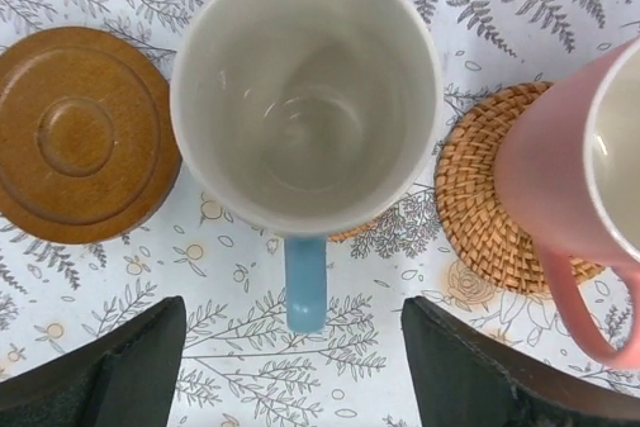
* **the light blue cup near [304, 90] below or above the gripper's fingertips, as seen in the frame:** above
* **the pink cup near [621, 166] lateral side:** right
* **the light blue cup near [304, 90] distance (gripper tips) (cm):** 13.4
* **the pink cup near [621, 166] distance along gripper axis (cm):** 9.9
